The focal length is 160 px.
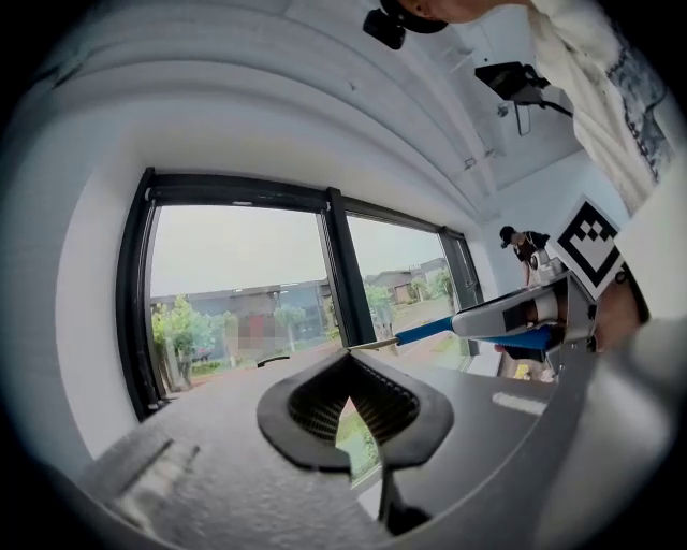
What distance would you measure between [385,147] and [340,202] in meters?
0.39

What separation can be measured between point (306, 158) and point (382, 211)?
70.1 cm

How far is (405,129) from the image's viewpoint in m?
0.69

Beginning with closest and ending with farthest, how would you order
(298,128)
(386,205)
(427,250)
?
(298,128) < (386,205) < (427,250)

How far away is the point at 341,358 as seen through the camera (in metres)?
0.10

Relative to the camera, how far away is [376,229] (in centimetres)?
111.9

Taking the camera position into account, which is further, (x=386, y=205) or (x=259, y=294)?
(x=386, y=205)

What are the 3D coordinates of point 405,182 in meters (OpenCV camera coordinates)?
(0.375, -0.548, 0.882)

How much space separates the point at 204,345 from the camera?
0.45 meters

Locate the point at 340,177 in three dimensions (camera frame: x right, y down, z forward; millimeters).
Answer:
(-14, -491, 777)

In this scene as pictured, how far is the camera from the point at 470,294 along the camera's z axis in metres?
1.78

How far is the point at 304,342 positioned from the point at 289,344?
68 mm

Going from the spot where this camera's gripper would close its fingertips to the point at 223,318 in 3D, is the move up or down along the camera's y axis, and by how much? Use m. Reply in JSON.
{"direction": "down", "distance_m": 0.123}

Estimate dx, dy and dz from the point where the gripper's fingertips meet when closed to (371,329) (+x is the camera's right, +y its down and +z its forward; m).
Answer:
(0.123, 0.211, 0.607)

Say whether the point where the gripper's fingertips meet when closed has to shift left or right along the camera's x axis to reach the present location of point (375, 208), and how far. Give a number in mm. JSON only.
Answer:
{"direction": "right", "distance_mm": 215}

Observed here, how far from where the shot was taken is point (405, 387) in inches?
2.39

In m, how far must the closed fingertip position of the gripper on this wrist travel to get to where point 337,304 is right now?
0.64

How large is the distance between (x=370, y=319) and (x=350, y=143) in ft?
2.66

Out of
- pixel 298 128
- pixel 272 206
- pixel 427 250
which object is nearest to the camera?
pixel 298 128

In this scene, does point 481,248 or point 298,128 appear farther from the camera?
point 481,248

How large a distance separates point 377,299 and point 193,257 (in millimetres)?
930

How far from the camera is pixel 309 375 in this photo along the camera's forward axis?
72 millimetres

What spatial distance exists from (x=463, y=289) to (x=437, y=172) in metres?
1.38

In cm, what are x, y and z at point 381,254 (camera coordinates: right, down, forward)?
(25.9, -12.2, 108.5)

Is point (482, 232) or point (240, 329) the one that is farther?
point (482, 232)

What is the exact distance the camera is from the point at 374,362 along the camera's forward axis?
87mm

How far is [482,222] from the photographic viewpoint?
7.110 ft
